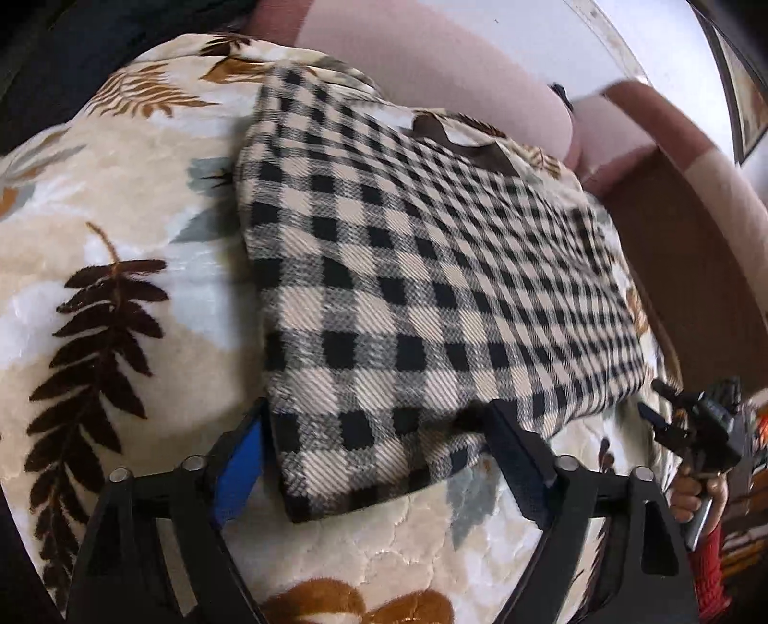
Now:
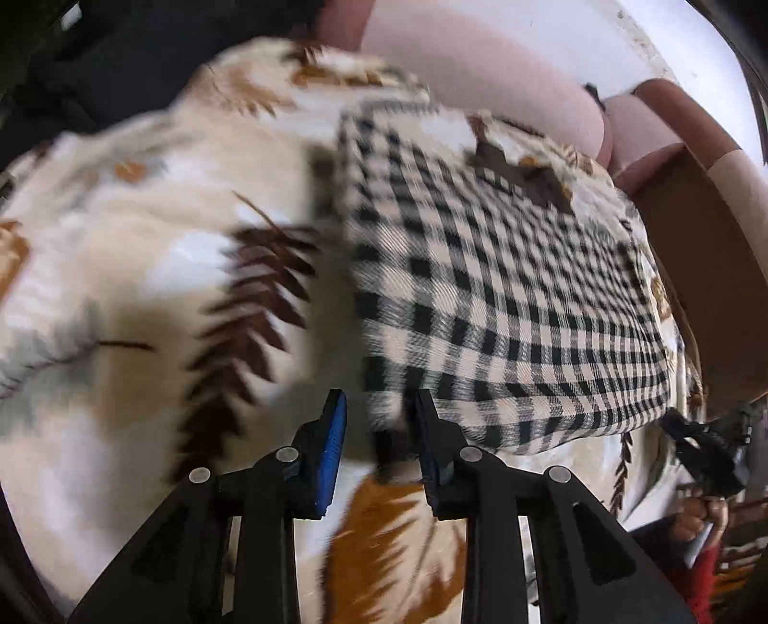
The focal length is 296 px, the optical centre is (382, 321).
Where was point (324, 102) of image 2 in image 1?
[240, 95]
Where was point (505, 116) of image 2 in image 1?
[462, 115]
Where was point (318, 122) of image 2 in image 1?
[226, 116]
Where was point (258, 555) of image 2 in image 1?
on the gripper
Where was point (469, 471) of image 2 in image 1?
on the gripper
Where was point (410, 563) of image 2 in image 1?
out of view
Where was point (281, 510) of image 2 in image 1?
on the gripper
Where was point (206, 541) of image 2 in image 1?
on the gripper
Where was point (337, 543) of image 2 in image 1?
out of view
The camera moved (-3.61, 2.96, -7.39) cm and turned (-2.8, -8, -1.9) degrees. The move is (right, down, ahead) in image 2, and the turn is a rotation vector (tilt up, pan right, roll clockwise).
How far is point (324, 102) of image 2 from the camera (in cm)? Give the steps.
In image 1: (240, 95)
Lens distortion: too large to triangulate
Depth: about 29.6 cm
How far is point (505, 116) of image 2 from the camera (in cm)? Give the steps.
In image 1: (462, 115)
Lens distortion: too large to triangulate
Depth: about 47.4 cm
